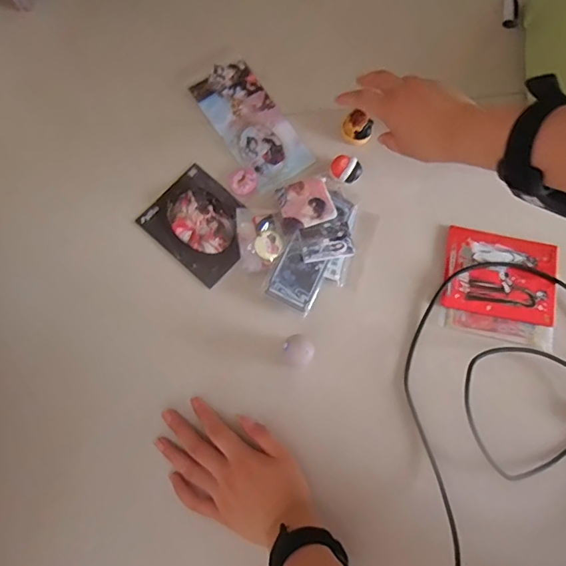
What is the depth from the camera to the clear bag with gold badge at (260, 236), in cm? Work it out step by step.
Edges: (259, 210), (259, 272)
Real span parallel to the image plane ~ 6.9 cm
Apparent span = 272 - 210 = 62 px
Focal length ~ 460 px
Depth = focal length * real span / apparent span = 460 * 6.9 / 62 = 51.2 cm
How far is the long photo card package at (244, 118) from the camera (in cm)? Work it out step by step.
Edges: (212, 69), (291, 179)
Real span parallel to the image plane ~ 16.4 cm
Apparent span = sqrt((291 - 212)**2 + (179 - 69)**2) = 135 px
Depth = focal length * real span / apparent span = 460 * 16.4 / 135 = 55.9 cm
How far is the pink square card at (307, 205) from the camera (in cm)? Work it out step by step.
Edges: (279, 211), (330, 194)
Real span parallel to the image plane ~ 6.1 cm
Apparent span = sqrt((330 - 279)**2 + (211 - 194)**2) = 54 px
Depth = focal length * real span / apparent span = 460 * 6.1 / 54 = 52.0 cm
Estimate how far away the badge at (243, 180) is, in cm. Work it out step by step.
Edges: (229, 182), (257, 181)
Real span parallel to the image plane ~ 3.3 cm
Apparent span = sqrt((257 - 229)**2 + (182 - 181)**2) = 28 px
Depth = focal length * real span / apparent span = 460 * 3.3 / 28 = 54.2 cm
